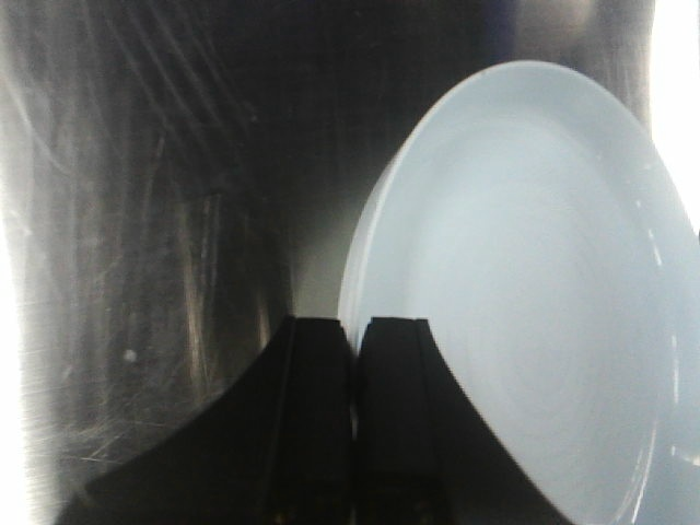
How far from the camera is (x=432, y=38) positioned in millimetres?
235

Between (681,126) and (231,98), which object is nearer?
(231,98)

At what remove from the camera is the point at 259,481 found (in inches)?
2.55

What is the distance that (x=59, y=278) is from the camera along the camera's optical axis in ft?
0.631

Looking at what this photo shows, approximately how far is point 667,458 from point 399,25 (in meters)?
0.207

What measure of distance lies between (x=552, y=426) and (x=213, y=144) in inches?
6.31

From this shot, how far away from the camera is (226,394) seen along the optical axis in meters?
0.085

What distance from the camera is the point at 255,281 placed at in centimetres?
20.6

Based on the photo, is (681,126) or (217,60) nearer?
(217,60)

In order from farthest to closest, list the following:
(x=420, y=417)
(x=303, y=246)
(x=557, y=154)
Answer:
1. (x=303, y=246)
2. (x=557, y=154)
3. (x=420, y=417)

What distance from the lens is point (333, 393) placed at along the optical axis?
0.296 ft

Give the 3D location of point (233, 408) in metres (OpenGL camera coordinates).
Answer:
(-0.016, -0.025, -0.080)

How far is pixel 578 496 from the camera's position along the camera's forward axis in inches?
7.29

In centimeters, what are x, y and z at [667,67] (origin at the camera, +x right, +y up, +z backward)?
(15.2, 8.0, -25.4)

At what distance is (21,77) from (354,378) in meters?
0.180

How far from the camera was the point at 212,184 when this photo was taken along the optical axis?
0.691 ft

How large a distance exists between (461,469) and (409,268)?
0.085 meters

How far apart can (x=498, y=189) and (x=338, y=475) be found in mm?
129

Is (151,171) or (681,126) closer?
(151,171)

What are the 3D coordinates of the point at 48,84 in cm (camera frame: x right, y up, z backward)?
(-10.8, 5.8, -20.5)

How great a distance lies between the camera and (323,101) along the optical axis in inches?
8.72

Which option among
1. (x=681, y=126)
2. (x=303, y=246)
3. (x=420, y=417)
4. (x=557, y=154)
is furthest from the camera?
(x=681, y=126)

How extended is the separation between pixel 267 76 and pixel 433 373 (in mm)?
160
